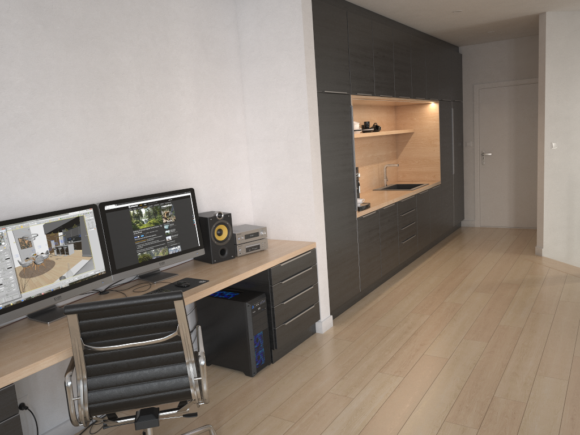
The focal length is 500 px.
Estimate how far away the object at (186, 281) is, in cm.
300.2
